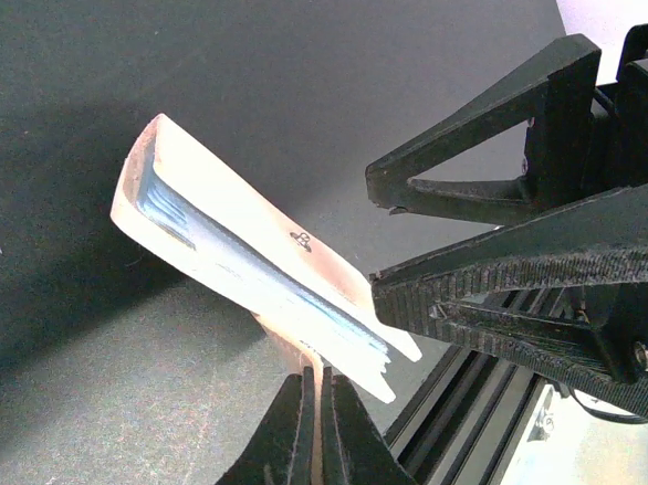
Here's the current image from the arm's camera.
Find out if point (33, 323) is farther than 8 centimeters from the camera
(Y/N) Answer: Y
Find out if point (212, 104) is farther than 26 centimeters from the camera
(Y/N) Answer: N
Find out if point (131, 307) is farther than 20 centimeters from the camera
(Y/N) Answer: N
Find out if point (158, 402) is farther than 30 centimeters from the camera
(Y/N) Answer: N
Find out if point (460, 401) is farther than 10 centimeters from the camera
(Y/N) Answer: Y
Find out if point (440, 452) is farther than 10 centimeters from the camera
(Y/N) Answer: Y
